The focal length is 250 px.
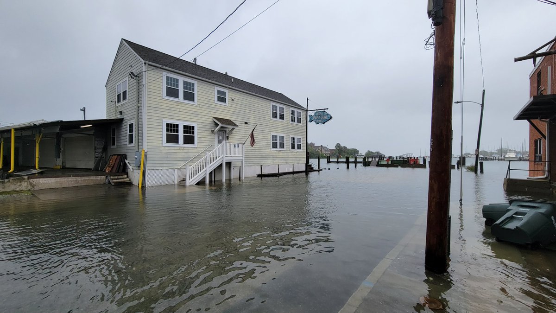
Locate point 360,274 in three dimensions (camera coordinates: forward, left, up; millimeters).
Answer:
(3646, -1208, -1736)

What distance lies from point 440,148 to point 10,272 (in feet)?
21.6

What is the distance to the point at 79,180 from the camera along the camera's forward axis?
43.5 feet

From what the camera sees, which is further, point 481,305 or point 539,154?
point 539,154

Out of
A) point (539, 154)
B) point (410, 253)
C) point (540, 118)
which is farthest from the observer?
point (539, 154)

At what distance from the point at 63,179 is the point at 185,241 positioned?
466 inches

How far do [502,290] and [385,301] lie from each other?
5.38 feet

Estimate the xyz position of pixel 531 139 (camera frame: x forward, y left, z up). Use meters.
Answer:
(15.91, -16.25, 1.10)

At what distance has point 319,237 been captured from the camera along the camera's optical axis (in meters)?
5.39

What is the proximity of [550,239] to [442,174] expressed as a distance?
320 cm

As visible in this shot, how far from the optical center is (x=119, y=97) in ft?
53.9

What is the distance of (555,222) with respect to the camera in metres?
4.70

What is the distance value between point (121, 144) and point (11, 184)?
5649mm

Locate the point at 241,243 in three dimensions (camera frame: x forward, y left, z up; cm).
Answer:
(495, 73, -174)

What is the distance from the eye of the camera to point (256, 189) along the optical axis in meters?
13.1

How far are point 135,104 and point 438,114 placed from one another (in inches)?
612

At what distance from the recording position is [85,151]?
18.1 meters

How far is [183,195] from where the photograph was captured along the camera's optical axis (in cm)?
1078

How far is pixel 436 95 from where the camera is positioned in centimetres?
360

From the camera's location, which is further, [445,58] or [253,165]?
[253,165]

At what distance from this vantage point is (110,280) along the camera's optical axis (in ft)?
11.3

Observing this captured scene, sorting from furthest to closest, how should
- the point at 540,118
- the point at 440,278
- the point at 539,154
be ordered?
the point at 539,154, the point at 540,118, the point at 440,278

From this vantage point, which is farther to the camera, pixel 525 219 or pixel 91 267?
pixel 525 219
